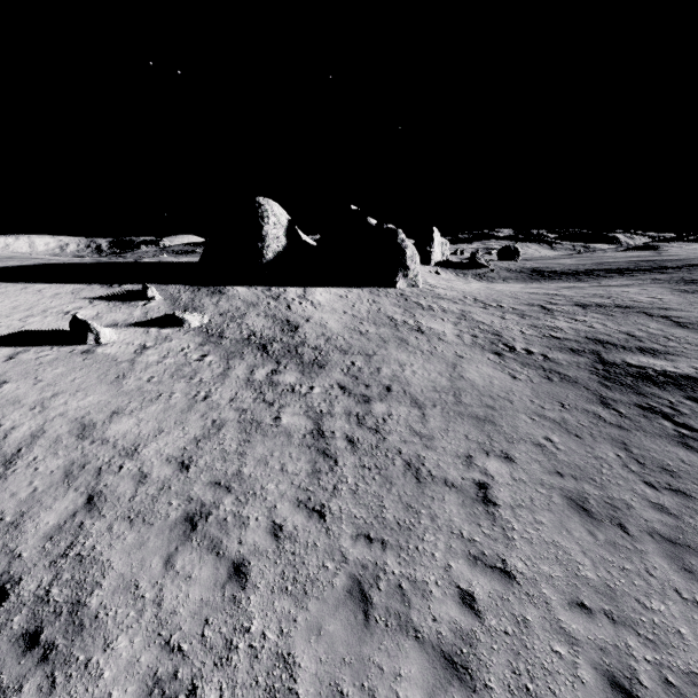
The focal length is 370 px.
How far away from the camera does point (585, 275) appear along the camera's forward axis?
202 ft

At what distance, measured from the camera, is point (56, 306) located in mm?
20734

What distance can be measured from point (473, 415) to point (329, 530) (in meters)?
7.27

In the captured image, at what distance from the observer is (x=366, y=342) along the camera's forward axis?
20.8 metres

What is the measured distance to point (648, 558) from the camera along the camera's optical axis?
290 inches

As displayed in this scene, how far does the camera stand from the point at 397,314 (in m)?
26.4

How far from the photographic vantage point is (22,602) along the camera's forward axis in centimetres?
646

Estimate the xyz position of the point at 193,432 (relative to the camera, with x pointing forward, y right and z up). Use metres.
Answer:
(11.75, -4.94, -2.66)

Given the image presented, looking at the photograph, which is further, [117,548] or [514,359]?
[514,359]

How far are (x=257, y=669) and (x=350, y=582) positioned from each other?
6.67ft

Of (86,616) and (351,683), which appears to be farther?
(86,616)

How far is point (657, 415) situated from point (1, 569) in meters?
18.6

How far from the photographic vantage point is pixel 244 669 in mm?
5582

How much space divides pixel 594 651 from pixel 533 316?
950 inches

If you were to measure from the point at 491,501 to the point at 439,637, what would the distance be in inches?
150

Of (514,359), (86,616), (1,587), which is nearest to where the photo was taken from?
(86,616)

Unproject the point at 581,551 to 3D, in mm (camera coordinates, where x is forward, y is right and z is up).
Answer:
(7573, 4900, -4266)

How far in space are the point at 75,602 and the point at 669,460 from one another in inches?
579

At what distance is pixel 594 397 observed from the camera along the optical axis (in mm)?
14386

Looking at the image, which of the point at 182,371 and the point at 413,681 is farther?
the point at 182,371

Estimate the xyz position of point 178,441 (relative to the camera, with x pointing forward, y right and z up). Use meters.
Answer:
(11.24, -5.18, -2.82)

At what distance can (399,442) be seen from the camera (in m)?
11.6

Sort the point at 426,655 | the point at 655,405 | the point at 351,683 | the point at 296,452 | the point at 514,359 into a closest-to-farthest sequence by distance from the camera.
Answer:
the point at 351,683 → the point at 426,655 → the point at 296,452 → the point at 655,405 → the point at 514,359
